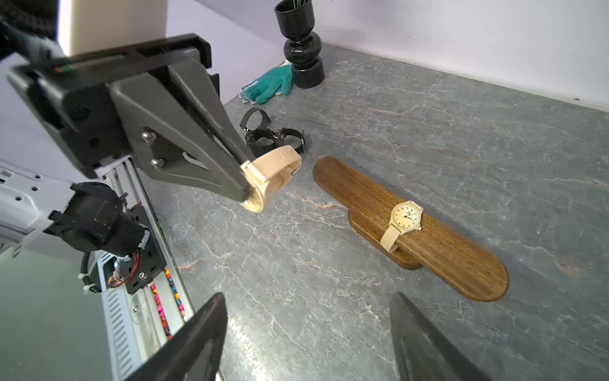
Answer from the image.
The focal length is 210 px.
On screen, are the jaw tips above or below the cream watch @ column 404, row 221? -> In the picture, the jaw tips are below the cream watch @ column 404, row 221.
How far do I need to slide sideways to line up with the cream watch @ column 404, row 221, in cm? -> 11.2 centimeters right.
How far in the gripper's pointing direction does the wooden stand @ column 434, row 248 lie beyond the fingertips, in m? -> 0.117 meters forward.
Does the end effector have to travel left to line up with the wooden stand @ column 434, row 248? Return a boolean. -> False
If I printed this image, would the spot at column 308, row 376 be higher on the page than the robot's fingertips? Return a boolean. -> False.
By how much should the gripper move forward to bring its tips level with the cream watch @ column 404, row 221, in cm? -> Around 14.2 centimeters to go.
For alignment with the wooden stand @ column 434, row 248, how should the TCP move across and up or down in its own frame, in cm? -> Go 13.8 centimeters right and 7.2 centimeters down.
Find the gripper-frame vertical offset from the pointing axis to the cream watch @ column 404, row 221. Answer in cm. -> It's 5.7 centimeters down in the gripper's frame.
